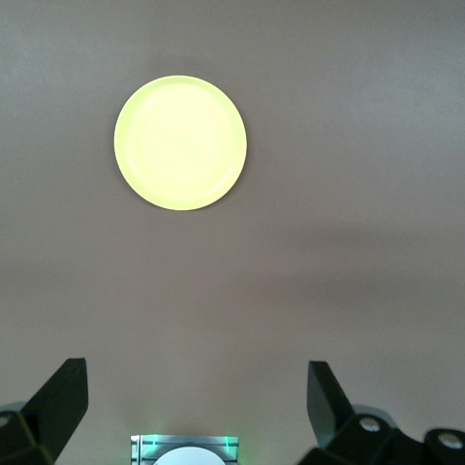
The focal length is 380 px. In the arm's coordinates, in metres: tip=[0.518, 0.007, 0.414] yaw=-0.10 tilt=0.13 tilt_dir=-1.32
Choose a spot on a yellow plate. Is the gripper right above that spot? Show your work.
Yellow plate: pixel (179, 135)
Going straight down, the gripper lands at: (203, 208)
Offset right in the image ≈ -0.030 m
Offset up in the image ≈ 0.109 m
Image right, in the arm's axes = (cos(yaw), sin(yaw)) = (cos(-0.10), sin(-0.10)) = (0.995, -0.100)
Image up, in the arm's axes = (-sin(yaw), cos(yaw)) = (0.100, 0.995)
Move = offset right * image right + offset up * image up = -0.030 * (0.995, -0.100) + 0.109 * (0.100, 0.995) = (-0.019, 0.111) m
New position = tip + move = (0.518, 0.007) + (-0.019, 0.111) = (0.499, 0.118) m
Distance to move = sqrt((-0.019)^2 + 0.111^2) = 0.113 m
Lined up (within 0.02 m)? 0.113 >= 0.02, so no
